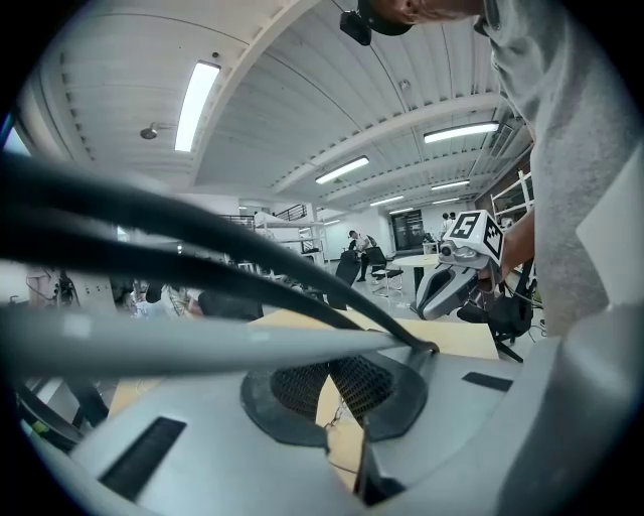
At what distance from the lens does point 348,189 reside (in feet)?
14.35

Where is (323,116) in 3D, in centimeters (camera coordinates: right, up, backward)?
(-0.5, 191.1, -162.0)

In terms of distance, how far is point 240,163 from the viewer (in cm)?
234.7

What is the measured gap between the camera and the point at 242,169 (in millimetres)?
2552

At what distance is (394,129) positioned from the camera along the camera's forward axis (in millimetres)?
1728

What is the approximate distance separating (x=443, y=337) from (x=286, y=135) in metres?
2.77

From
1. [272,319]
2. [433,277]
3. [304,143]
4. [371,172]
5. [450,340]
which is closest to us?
[433,277]

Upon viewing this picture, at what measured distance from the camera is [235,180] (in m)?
2.88

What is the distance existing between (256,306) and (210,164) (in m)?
2.66

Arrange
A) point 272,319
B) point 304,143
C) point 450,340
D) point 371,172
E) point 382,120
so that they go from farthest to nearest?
point 371,172 > point 304,143 > point 382,120 > point 272,319 > point 450,340

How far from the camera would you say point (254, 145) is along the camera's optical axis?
196.0cm

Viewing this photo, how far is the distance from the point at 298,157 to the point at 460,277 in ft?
10.30

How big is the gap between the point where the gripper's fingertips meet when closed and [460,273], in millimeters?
214

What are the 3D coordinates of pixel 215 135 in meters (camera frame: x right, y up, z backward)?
(-1.486, 1.682, -1.490)

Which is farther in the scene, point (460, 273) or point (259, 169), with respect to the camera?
point (259, 169)

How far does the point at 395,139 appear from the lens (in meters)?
2.20

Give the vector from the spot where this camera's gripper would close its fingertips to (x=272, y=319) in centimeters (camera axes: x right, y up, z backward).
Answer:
(-29.3, -29.2, -67.2)

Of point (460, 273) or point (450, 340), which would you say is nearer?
point (460, 273)

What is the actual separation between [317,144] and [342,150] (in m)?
0.44

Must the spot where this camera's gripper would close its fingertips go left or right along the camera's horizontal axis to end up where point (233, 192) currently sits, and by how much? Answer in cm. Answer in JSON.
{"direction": "left", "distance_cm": 199.5}

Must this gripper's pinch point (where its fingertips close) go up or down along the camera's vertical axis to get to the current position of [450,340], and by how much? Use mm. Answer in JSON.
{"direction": "down", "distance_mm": 215}

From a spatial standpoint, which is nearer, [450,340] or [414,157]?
[450,340]

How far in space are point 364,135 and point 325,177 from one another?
1161 millimetres

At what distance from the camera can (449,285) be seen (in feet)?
0.60

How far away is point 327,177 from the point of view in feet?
9.67

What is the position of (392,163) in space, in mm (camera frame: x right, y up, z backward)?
(1649, 2243, -3117)

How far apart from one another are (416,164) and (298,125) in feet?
10.04
